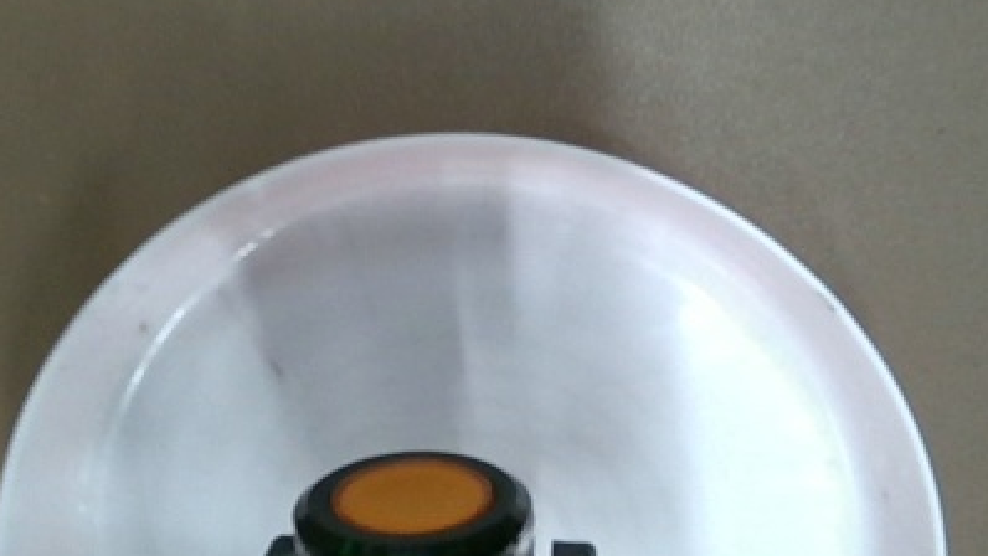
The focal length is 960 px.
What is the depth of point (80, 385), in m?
0.184
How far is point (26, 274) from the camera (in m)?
0.192
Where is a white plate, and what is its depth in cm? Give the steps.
Location: (542, 309)
Endpoints: (26, 405), (921, 445)
Size in the image = sqrt((921 - 26)^2 + (445 - 405)^2) = 896 px
Real size: about 16.9 cm
Distance = focal length * real size / size in the image = 960 * 16.9 / 896 = 18.1 cm
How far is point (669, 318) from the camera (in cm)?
18.5
